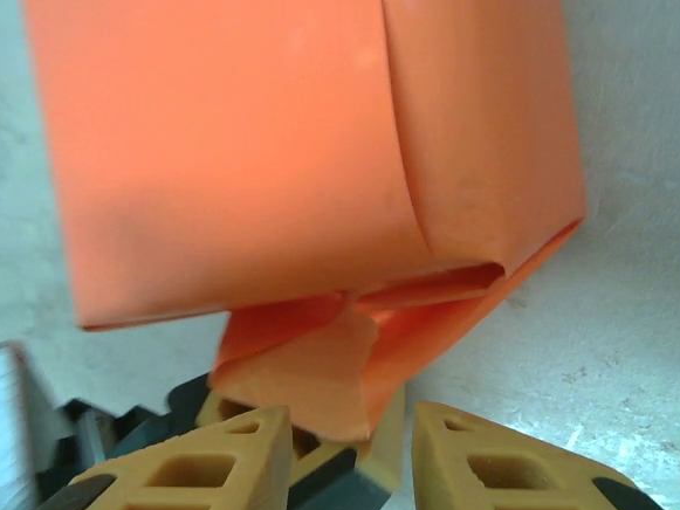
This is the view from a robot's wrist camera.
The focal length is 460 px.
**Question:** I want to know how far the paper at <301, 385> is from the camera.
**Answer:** 5.1 inches

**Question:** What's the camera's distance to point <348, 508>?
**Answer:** 5.0 inches

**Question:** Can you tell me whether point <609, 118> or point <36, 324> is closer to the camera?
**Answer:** Point <609, 118>

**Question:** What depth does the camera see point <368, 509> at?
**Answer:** 5.3 inches

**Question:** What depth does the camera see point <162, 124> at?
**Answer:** 4.6 inches

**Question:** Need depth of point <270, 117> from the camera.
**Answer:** 3.7 inches

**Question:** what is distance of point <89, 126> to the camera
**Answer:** 5.3 inches

